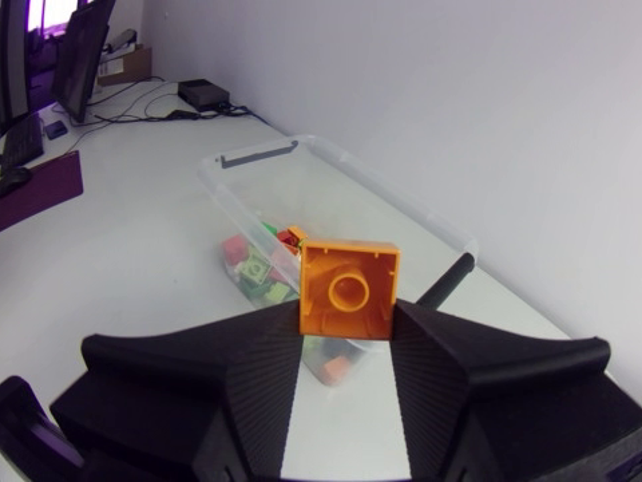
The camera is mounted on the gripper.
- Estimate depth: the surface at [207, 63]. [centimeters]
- Roughly 104.5cm from the viewpoint.
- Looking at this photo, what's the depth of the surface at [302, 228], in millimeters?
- That's 486mm.
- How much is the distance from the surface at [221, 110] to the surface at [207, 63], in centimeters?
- Just about 37.1cm.
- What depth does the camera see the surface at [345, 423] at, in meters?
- Around 0.298m.
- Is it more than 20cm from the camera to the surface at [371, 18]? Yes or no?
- yes
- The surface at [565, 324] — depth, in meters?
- Somewhere near 0.447m.
